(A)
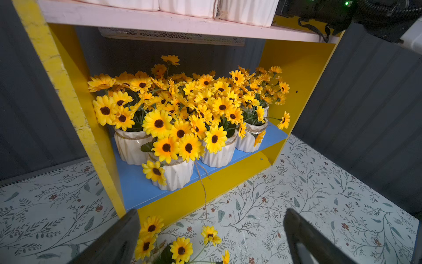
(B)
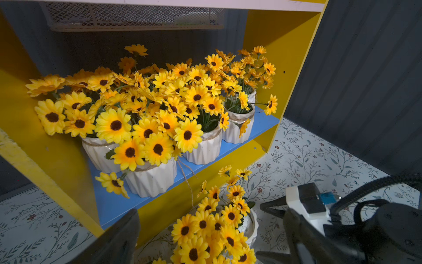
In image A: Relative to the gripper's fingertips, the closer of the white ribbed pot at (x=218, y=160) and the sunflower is the sunflower.
